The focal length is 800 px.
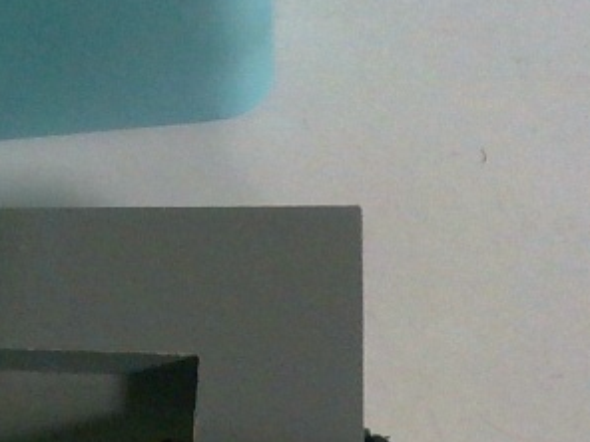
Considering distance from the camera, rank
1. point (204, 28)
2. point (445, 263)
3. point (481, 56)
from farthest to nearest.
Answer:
point (481, 56) → point (445, 263) → point (204, 28)

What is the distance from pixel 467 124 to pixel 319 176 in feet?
0.123

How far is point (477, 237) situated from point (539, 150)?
0.088 feet

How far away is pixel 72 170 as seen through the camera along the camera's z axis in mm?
203

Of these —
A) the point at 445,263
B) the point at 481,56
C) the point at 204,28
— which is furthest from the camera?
the point at 481,56

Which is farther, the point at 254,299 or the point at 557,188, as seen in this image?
the point at 557,188

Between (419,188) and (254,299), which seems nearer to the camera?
(254,299)

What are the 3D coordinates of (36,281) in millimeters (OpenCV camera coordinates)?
(-33, 8, 97)

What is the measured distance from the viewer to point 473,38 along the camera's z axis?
0.695 feet

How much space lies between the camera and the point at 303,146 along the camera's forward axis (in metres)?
0.202

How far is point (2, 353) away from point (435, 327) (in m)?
0.111

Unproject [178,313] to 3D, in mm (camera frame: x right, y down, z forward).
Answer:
(-14, 11, 95)

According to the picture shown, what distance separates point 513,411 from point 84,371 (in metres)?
0.106

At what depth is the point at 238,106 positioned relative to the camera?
0.201 m

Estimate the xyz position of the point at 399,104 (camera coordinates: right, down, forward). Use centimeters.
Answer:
(2.5, -2.9, 20.6)

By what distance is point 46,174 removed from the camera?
20.3 centimetres

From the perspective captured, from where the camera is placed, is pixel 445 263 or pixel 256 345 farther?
pixel 445 263

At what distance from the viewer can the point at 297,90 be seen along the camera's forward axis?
20.9cm

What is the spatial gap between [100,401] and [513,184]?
0.124 meters

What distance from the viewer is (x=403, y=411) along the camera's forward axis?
0.579ft

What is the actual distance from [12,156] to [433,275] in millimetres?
112

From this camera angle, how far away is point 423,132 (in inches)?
7.96

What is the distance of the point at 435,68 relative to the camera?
0.209m
